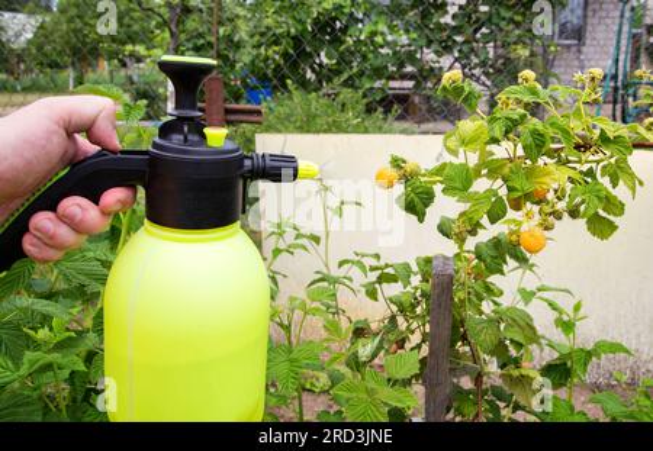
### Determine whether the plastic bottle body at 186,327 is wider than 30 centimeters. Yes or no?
No

